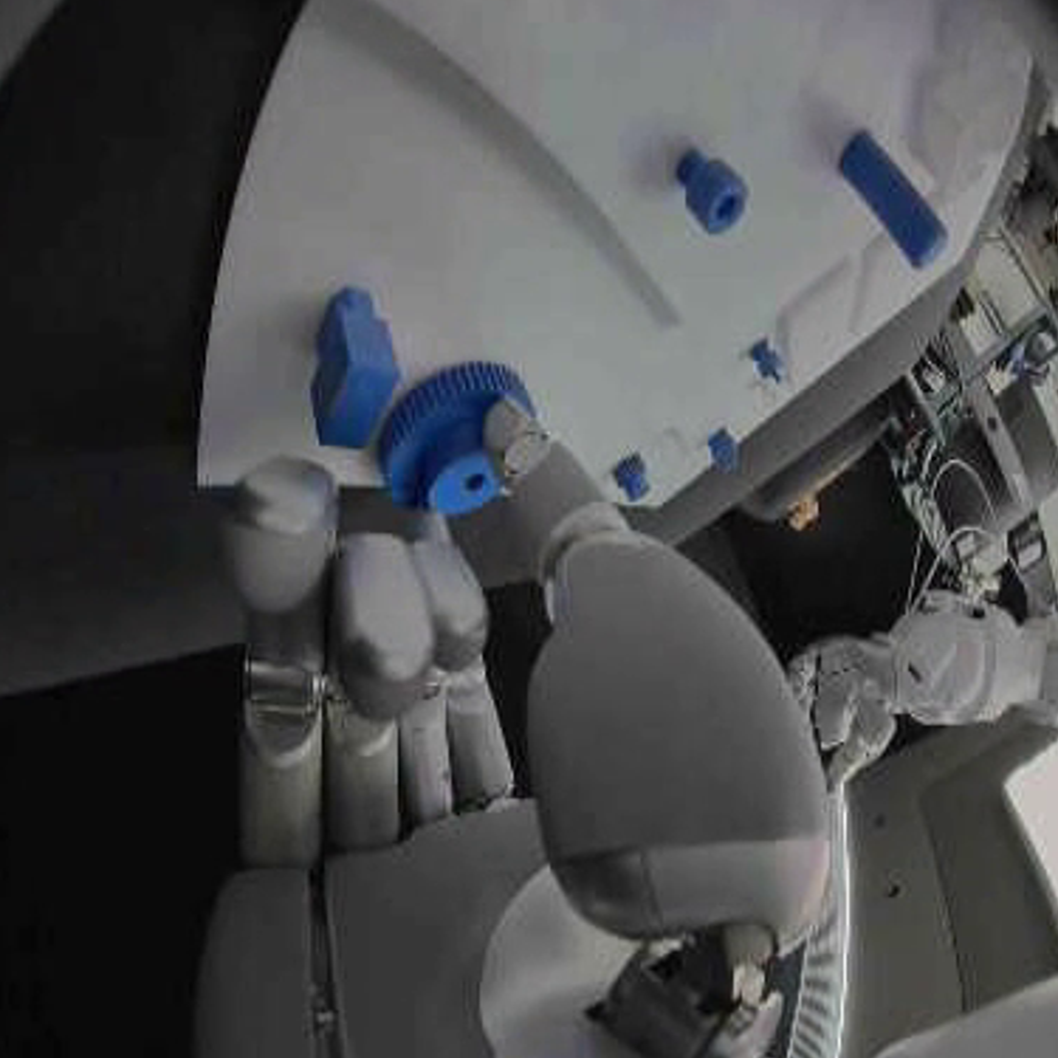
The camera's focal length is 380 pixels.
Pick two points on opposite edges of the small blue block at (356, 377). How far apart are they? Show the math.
Physical span ≈ 3.1 cm
Edge pixels: (349, 446), (366, 292)
Span in the image = √((366 − 349)² + (446 − 292)²) = 155 px
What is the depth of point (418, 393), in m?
0.110
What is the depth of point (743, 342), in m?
0.168
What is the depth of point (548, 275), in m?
0.096
